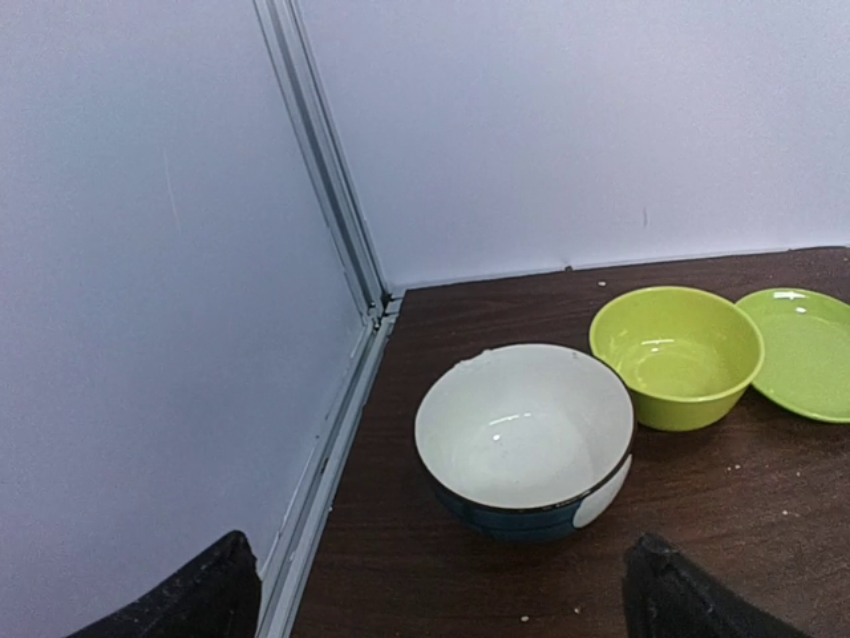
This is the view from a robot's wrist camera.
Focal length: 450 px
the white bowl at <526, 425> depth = 258 millimetres.
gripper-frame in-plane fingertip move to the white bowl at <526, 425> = 51 millimetres to the right, 70 millimetres down.
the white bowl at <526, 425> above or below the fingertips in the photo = Above.
